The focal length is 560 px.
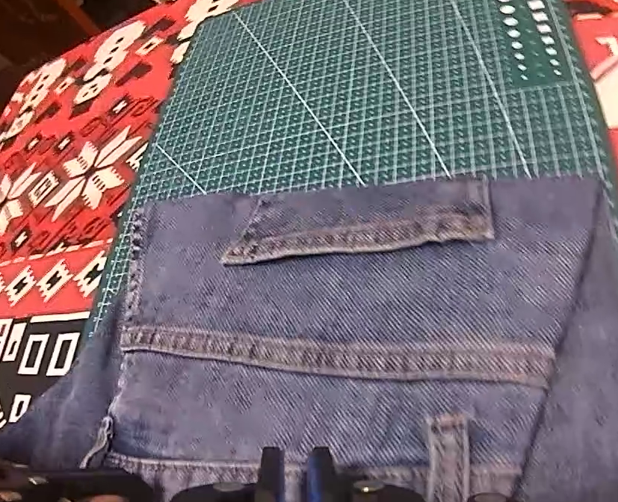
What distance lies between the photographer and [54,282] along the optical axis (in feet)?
1.21

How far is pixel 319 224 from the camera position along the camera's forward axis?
0.24 metres

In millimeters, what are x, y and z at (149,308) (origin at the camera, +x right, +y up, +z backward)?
(-78, -27, -261)

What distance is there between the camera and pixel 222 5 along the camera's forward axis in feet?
1.60

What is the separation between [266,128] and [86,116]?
235 mm

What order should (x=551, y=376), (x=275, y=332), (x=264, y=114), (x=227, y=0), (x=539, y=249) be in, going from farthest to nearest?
1. (x=227, y=0)
2. (x=264, y=114)
3. (x=275, y=332)
4. (x=539, y=249)
5. (x=551, y=376)

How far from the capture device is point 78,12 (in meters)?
1.64

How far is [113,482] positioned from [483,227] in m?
0.17

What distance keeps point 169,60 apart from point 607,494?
18.22 inches

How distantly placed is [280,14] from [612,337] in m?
0.36

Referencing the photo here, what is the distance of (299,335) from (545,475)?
0.11 m

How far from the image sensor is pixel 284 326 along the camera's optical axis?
222 mm

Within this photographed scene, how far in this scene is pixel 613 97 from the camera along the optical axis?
0.24 metres

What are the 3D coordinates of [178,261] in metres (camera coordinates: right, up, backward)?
(-0.064, -0.005, -0.268)

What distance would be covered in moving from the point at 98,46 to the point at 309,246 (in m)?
0.48

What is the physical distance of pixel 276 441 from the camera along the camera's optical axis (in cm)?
20.0

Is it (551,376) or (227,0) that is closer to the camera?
(551,376)

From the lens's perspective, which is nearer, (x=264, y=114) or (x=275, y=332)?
(x=275, y=332)

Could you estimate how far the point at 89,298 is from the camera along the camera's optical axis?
34.0 cm

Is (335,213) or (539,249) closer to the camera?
(539,249)

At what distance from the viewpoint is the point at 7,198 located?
48.0 cm

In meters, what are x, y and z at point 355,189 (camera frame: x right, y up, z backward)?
(0.021, 0.028, -0.251)

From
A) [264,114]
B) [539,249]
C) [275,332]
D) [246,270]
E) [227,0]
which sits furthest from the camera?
[227,0]
